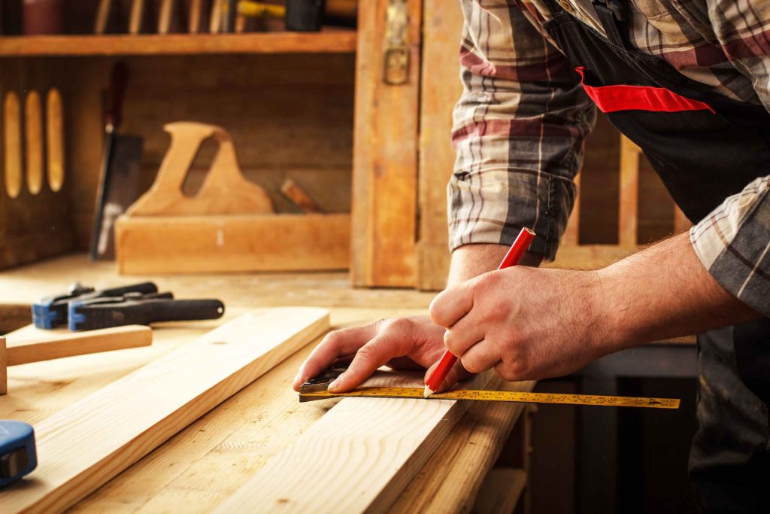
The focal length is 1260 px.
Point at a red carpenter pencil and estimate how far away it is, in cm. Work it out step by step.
Location: (504, 264)
Edges: (425, 396), (528, 229)
Size in the image = √((528 - 425)² + (396 - 229)²) = 196 px
True size ≈ 15.0 cm
Depth = focal length × true size / size in the image = 1260 × 15.0 / 196 = 96.4 cm
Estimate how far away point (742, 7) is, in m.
0.850
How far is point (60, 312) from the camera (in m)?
1.236
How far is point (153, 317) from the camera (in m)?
1.246
